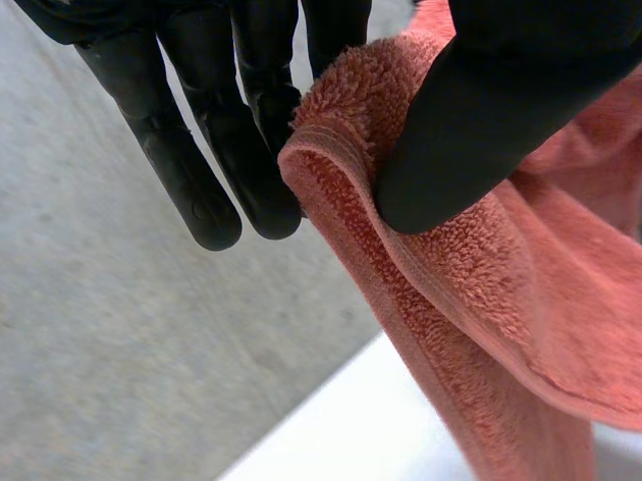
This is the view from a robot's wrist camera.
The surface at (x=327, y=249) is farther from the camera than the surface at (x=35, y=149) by 20 cm.
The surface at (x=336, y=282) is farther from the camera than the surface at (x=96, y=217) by 17 cm.
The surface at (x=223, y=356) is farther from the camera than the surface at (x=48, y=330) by 10 cm.
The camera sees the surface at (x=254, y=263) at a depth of 73 cm.
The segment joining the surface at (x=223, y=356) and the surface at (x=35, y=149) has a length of 44 cm.
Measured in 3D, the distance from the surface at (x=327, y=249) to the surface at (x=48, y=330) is 48 cm.
